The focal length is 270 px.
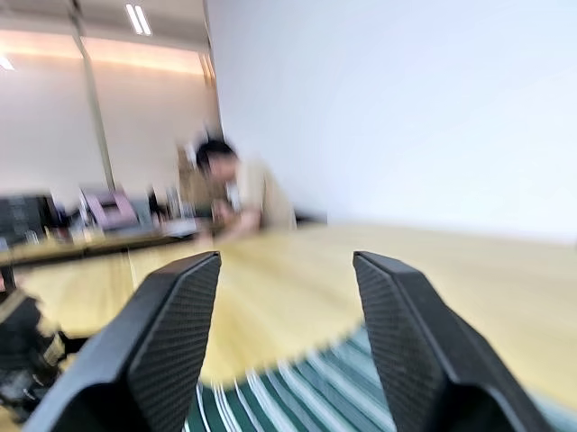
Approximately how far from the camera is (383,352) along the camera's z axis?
77 millimetres

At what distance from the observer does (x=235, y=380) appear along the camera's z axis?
0.883 ft

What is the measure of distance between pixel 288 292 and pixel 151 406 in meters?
0.408

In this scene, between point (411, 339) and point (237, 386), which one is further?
point (237, 386)

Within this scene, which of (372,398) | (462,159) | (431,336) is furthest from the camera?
(462,159)

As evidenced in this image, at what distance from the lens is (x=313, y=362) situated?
28.4 centimetres

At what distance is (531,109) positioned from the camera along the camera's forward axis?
55.7cm

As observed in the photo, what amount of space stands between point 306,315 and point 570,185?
23.35 inches

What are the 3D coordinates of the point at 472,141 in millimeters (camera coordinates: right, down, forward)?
(446, -217, 658)

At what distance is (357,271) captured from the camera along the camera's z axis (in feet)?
0.322

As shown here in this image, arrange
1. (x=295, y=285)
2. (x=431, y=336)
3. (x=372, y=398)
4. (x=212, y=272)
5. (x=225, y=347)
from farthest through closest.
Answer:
(x=295, y=285) → (x=225, y=347) → (x=372, y=398) → (x=212, y=272) → (x=431, y=336)

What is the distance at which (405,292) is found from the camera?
0.220ft

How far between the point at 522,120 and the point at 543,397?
1.914 ft

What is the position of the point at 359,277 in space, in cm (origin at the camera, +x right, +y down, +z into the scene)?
(2.6, 1.6, 9.8)

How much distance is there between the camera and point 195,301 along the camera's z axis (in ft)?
0.261

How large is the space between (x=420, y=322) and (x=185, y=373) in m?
0.059

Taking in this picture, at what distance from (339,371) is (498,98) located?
2.245 feet

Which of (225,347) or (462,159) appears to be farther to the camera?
(462,159)

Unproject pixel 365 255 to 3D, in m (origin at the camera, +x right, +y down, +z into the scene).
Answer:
(0.026, 0.008, 0.093)

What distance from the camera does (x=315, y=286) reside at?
469mm

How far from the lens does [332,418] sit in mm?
216

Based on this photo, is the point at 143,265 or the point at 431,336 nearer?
the point at 431,336
